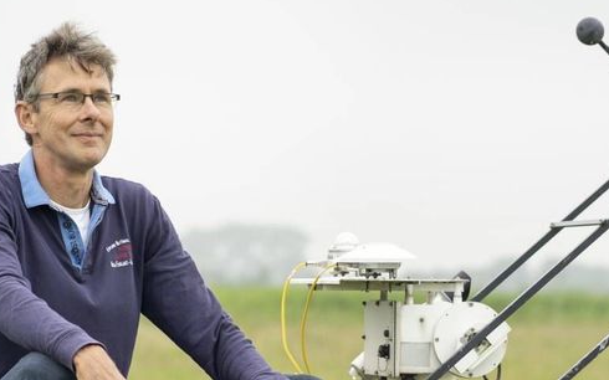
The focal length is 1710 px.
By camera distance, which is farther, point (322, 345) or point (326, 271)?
point (322, 345)

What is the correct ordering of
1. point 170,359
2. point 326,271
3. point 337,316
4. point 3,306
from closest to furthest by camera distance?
point 3,306, point 326,271, point 170,359, point 337,316

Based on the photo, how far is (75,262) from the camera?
467cm

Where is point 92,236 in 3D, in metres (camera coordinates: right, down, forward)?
(-0.59, 0.13, 4.72)

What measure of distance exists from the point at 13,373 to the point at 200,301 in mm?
933

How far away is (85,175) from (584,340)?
68.5 ft

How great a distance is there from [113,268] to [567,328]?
2442 cm

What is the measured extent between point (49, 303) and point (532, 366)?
14.3 m

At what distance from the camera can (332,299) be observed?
26414 millimetres

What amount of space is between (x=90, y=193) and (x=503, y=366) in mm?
13696

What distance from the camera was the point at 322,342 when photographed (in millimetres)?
19662

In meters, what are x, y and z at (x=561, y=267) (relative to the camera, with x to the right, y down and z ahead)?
(0.75, 0.23, 5.02)

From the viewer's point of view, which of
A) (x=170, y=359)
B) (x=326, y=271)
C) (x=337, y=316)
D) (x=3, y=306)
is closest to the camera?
(x=3, y=306)

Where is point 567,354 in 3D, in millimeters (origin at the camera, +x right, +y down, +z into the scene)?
(3278, 2054, 21268)

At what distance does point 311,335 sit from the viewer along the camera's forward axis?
2057 centimetres

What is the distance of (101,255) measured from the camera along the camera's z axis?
15.5ft

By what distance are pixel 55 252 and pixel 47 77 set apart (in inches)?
18.8

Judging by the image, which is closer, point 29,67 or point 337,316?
point 29,67

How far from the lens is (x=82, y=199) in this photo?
4.72 m

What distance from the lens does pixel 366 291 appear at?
16.2 ft

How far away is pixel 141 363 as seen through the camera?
659 inches

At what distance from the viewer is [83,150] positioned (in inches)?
181

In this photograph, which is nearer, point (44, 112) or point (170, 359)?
point (44, 112)
